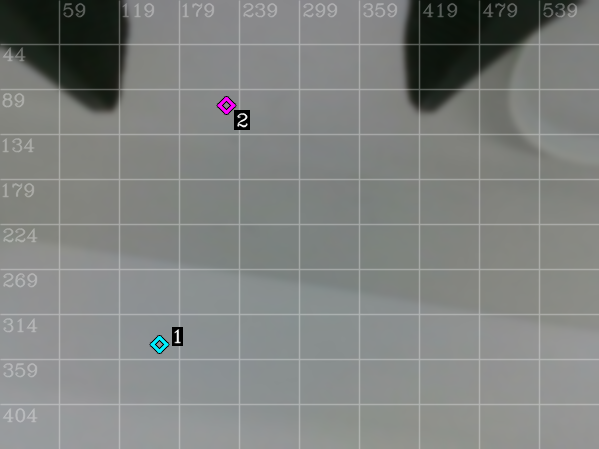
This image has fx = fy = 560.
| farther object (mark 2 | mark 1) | mark 1 |
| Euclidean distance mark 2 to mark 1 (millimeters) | 282 |
